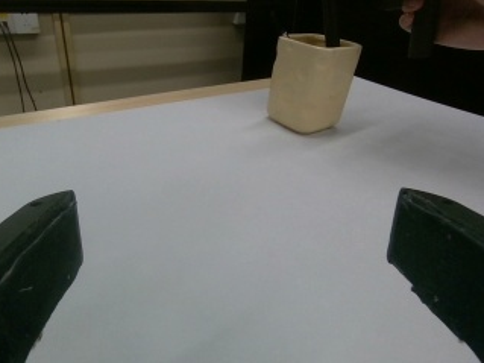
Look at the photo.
What's the grasp width for the cream square cup? Give it in centimeters. Just the number. -> 9.7
How far from the camera would you say the cream square cup is? Give it in centimeters. Just the number. -> 38.5
